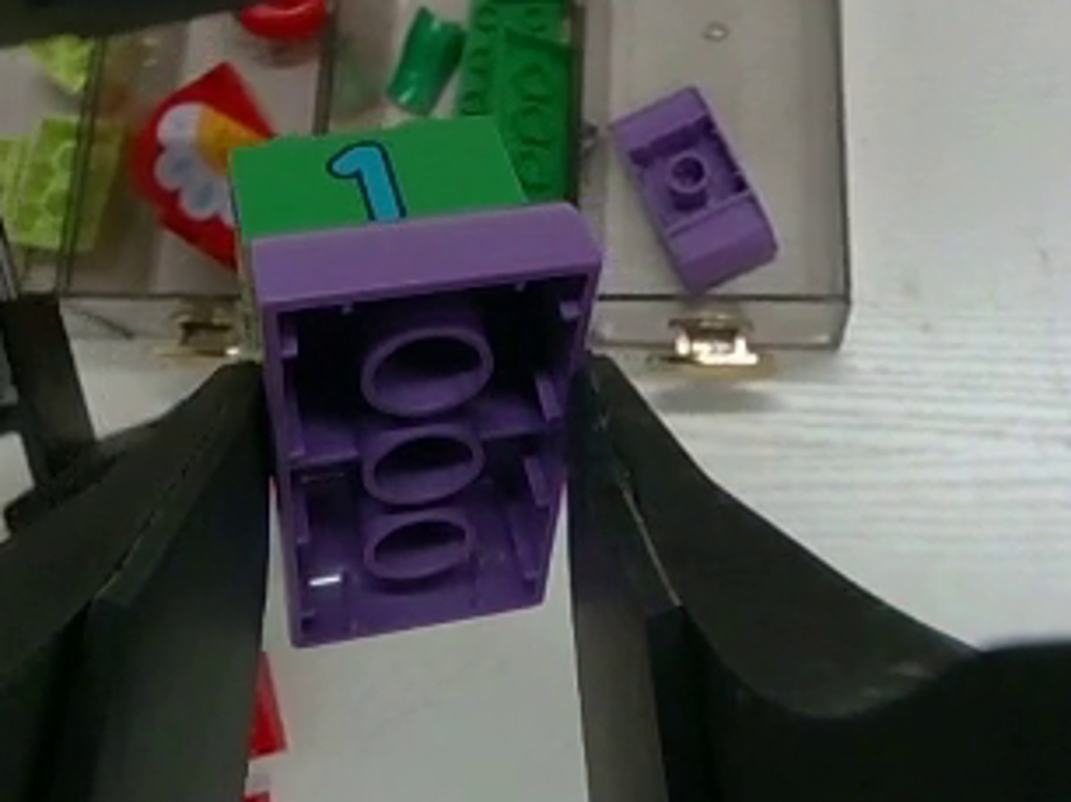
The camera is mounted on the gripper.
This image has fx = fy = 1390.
<question>If a box is put right beside the green brick at pixel [446, 166] on its right-hand side in the picture, is it horizontally closer to the purple brick at pixel [701, 204] than the green brick at pixel [446, 166] is?
A) yes
B) no</question>
<answer>A</answer>
<question>If the purple brick at pixel [701, 204] started tipping sideways toward the green brick at pixel [446, 166], which side of the purple brick at pixel [701, 204], left or right as the camera sees it, would need a brace?
A) left
B) right</question>
<answer>A</answer>
<question>If this photo were converted to a disparity image with closer points shown lighter, which would be darker, the green brick at pixel [446, 166] or the purple brick at pixel [701, 204]?
A) the green brick
B) the purple brick</question>
<answer>B</answer>
